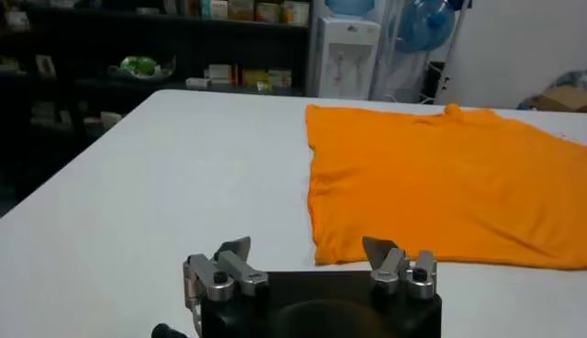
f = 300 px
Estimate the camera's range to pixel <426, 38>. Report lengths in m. ~1.545 m
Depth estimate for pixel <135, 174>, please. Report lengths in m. ~0.422 m
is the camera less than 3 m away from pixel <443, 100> yes
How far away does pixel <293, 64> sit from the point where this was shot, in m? ~1.953 m
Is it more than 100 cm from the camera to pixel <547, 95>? yes
